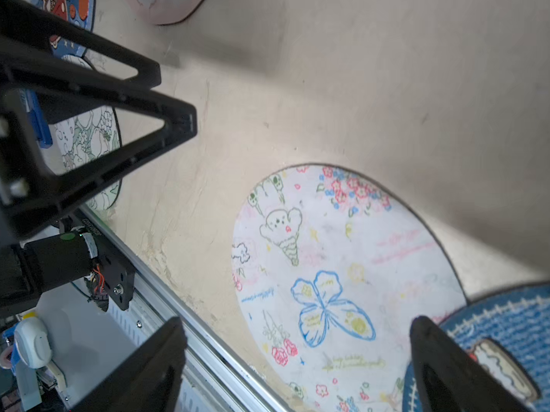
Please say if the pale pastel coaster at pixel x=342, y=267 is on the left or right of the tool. Right
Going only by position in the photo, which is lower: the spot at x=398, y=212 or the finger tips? The finger tips
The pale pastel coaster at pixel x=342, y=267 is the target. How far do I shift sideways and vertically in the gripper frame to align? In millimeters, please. Right 28 mm; down 32 mm
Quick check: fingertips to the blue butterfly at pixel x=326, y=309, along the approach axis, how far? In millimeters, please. 66 mm
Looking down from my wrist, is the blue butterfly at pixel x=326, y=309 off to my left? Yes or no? No
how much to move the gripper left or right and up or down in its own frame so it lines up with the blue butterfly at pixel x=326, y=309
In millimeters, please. Right 19 mm; down 65 mm
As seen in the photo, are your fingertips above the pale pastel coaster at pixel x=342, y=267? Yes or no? No
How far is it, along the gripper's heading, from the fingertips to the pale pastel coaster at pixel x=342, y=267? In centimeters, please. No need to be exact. 7 cm
